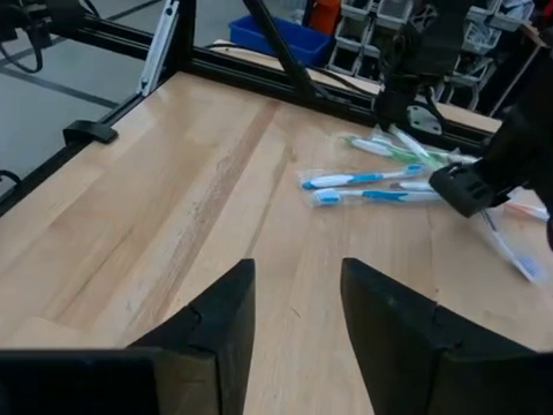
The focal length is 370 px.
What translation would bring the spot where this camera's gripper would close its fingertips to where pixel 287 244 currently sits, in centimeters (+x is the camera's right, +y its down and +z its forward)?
(0.5, 1.9, 27.3)

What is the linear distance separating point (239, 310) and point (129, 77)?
8.522ft

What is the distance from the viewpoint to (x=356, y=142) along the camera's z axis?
554mm

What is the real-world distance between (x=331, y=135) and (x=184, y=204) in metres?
0.268

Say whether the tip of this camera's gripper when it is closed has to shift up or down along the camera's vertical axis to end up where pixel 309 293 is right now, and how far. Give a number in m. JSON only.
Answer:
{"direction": "down", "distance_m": 0.060}

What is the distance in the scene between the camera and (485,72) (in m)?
1.955

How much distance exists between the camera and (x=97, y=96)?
2.106m

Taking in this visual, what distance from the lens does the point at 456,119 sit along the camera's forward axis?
67.2cm

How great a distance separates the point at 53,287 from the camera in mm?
295

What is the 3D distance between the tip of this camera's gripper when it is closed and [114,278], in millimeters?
254

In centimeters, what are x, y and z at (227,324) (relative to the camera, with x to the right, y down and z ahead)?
(-0.9, 2.1, 6.5)

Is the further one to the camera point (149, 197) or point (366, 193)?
point (366, 193)

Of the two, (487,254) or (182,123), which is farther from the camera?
(182,123)

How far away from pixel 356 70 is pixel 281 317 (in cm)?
209.3

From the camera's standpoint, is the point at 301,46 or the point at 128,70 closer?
the point at 301,46

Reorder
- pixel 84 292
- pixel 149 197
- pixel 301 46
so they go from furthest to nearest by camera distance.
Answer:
pixel 301 46
pixel 149 197
pixel 84 292

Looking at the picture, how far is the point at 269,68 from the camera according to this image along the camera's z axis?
645 mm

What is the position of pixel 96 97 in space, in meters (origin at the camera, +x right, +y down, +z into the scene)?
(-1.043, -0.636, 2.090)

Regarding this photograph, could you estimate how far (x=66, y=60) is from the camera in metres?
2.352

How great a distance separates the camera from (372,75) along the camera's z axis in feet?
7.072

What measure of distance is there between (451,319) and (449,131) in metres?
0.616

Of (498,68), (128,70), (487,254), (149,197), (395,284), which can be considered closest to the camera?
(395,284)

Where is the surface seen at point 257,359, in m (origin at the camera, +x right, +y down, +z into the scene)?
(-0.015, 0.118, 0.288)

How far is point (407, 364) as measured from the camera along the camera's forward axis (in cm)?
6.8

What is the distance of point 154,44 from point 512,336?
22.79 inches

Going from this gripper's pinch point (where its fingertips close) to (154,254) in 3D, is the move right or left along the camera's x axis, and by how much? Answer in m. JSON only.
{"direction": "left", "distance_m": 0.119}

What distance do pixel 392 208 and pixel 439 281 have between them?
0.359 feet
